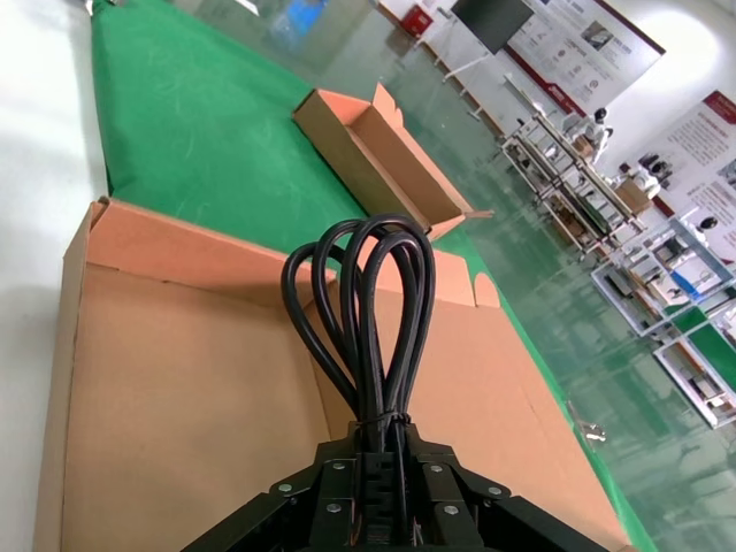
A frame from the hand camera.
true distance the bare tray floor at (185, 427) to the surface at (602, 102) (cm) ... 652.7
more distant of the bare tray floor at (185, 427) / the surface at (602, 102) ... surface at (602, 102)
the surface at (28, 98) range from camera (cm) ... 32.7
